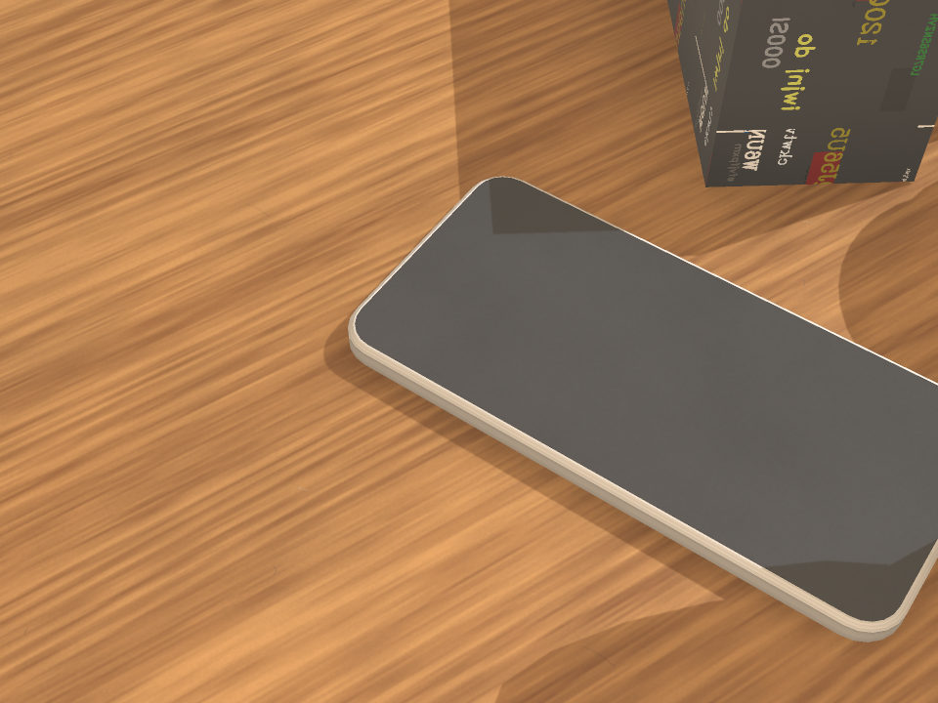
viewer distance to the phone at (671, 399): 35.9 cm
the surface at (912, 469) camera range: 34.7 cm
lens-to-surface at (849, 597) distance: 32.5 cm
depth of the surface at (438, 411): 36.7 cm
